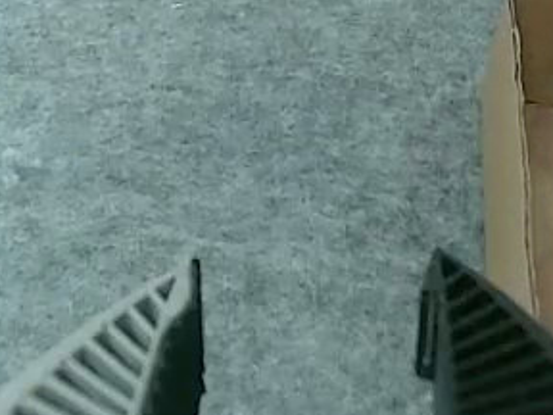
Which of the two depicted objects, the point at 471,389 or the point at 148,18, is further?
the point at 148,18

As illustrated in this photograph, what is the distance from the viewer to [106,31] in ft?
1.102

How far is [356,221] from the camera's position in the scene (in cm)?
27.3

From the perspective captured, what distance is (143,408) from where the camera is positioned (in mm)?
93

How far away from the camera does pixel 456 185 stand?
0.933 feet

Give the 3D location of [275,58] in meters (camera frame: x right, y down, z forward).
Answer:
(0.000, -0.057, 0.326)

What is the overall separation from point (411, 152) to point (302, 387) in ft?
0.318

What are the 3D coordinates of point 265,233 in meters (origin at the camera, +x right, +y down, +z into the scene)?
(-0.003, 0.008, 0.270)

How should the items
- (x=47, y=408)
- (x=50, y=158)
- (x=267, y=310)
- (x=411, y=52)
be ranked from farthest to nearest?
(x=411, y=52) > (x=50, y=158) > (x=267, y=310) > (x=47, y=408)

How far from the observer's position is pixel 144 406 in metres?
0.094

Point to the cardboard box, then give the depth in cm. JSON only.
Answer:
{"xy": [530, 254], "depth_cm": 19.9}

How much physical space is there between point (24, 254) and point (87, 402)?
17.8 centimetres

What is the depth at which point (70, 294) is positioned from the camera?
25.4 cm

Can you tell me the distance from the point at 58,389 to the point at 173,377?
0.015m

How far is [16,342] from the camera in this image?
243 mm

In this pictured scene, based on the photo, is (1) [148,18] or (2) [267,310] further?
(1) [148,18]

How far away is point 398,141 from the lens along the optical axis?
0.297 m

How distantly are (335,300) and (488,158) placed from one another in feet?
0.228
